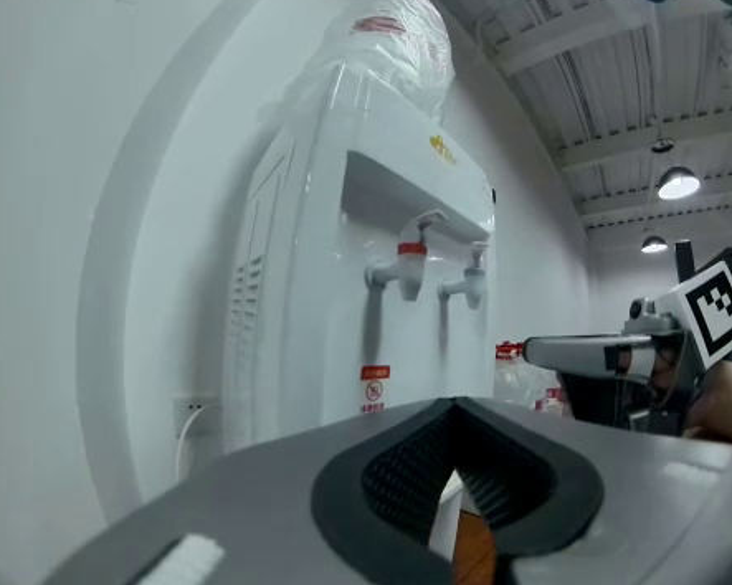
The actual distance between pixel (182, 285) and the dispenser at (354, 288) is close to 0.454 m.
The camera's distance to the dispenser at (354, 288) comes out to 0.228 m.
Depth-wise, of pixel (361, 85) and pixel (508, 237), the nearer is pixel (361, 85).
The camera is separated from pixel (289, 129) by 0.252 m.
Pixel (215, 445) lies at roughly 0.473 m from the camera.
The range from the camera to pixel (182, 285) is 0.480 m.
